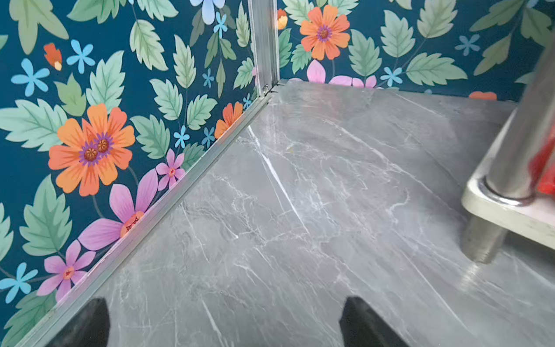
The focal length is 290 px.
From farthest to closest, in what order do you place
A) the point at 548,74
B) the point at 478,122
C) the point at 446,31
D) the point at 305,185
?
the point at 446,31 > the point at 478,122 > the point at 305,185 > the point at 548,74

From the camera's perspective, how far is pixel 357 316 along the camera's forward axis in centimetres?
12.3

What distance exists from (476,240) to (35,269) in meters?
0.398

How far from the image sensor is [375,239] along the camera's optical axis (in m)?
0.291

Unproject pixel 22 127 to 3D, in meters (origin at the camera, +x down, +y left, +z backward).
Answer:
(-0.038, 0.231, -0.227)

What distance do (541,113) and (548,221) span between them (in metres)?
0.066

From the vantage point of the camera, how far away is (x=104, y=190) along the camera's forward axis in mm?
322

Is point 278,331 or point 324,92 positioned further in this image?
point 324,92

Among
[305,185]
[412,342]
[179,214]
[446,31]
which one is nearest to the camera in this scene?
[412,342]

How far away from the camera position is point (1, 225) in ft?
0.753

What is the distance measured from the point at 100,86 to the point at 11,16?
9.8 centimetres

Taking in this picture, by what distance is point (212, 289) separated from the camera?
256 millimetres

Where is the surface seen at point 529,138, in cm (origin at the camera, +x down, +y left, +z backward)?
(-2.1, -14.8, -20.4)

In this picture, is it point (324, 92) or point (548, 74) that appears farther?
point (324, 92)

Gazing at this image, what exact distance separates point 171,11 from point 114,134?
0.557 ft

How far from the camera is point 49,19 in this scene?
22.5cm

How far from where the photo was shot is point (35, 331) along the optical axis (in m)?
0.258

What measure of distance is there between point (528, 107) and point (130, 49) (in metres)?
0.352

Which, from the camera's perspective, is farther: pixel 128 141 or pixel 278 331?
pixel 128 141

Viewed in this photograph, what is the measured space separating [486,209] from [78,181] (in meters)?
0.364

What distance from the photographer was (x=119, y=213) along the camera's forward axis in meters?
0.349

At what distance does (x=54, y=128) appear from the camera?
25.3cm

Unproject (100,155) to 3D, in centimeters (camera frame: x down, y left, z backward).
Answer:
(-1.9, 20.4, -30.6)
